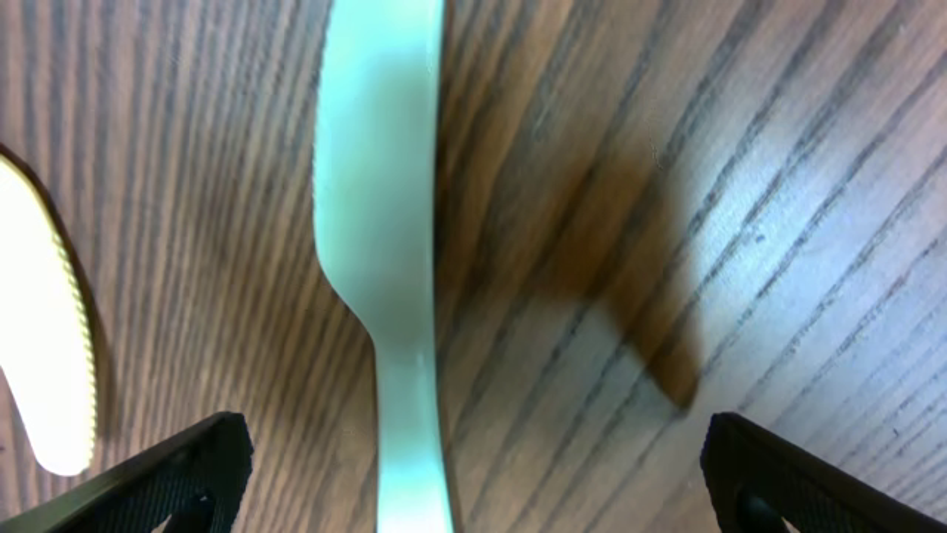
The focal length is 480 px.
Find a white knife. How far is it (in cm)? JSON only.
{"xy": [376, 108], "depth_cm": 8.2}
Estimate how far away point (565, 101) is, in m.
0.080
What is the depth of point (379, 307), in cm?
9.9
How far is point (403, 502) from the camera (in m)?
0.121
